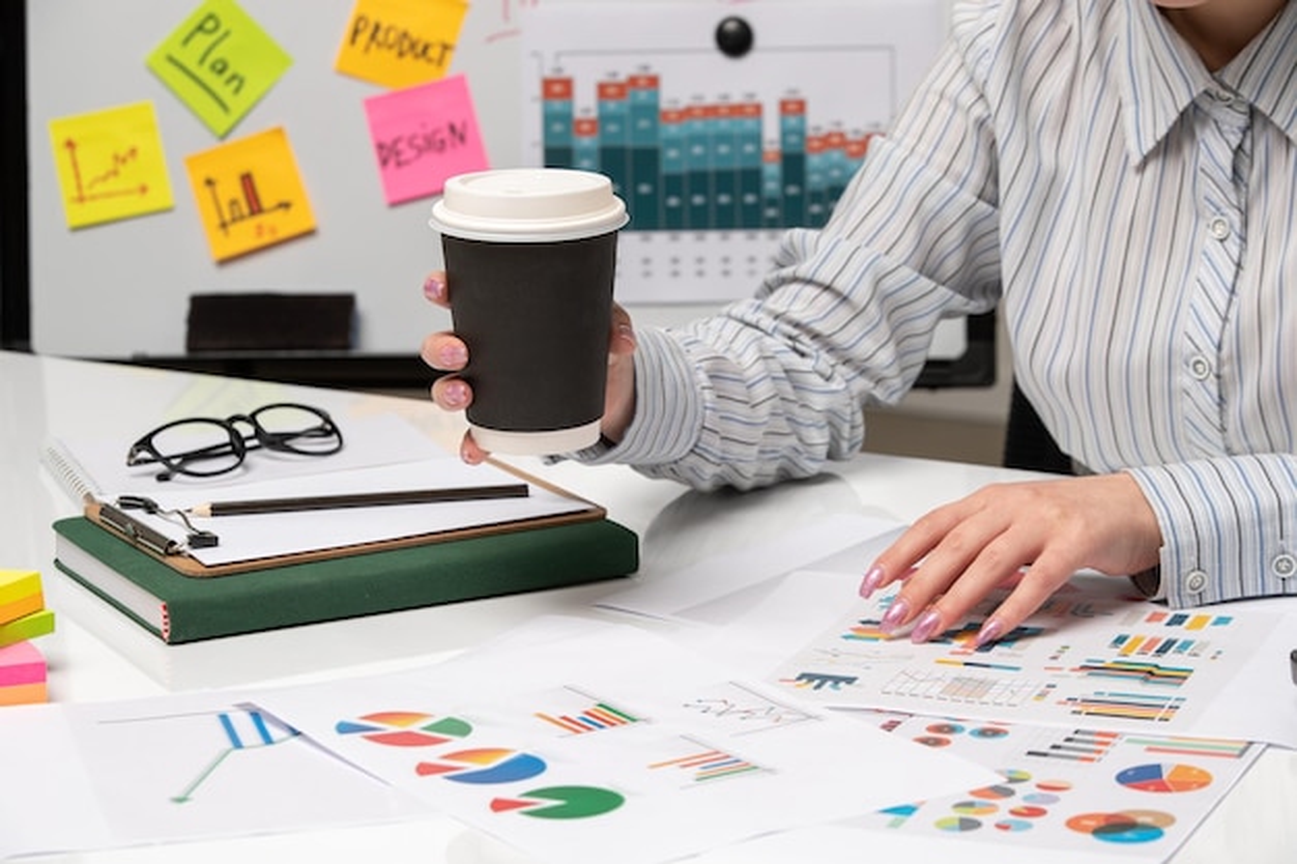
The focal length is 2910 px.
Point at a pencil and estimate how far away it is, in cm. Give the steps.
Pixel: (359, 500)
Opposite edges: (189, 512), (525, 487)
Size in the image = sqrt((525 - 189)^2 + (512 - 487)^2) = 337 px
Real size: about 15.5 cm
Distance = focal length * real size / size in the image = 2910 * 15.5 / 337 = 133.8 cm
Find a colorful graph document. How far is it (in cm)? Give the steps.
Pixel: (1041, 664)
Opposite edges: (775, 672), (1256, 651)
Size in the image = sqrt((1256 - 775)^2 + (672 - 651)^2) = 481 px
Real size: about 19.9 cm
Distance = focal length * real size / size in the image = 2910 * 19.9 / 481 = 120.4 cm
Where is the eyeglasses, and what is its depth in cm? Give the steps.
Pixel: (233, 442)
Opposite edges: (127, 456), (336, 425)
Size in the image = sqrt((336 - 127)^2 + (456 - 425)^2) = 211 px
Real size: about 11.0 cm
Distance = focal length * real size / size in the image = 2910 * 11.0 / 211 = 151.7 cm
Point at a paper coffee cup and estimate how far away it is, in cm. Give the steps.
Pixel: (533, 301)
Opposite edges: (525, 168), (539, 452)
Size in the image = sqrt((539 - 525)^2 + (452 - 168)^2) = 284 px
Real size: about 11.8 cm
Distance = focal length * real size / size in the image = 2910 * 11.8 / 284 = 120.9 cm
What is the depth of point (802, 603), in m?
1.285
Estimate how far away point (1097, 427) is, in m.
1.547
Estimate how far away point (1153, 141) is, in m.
1.474
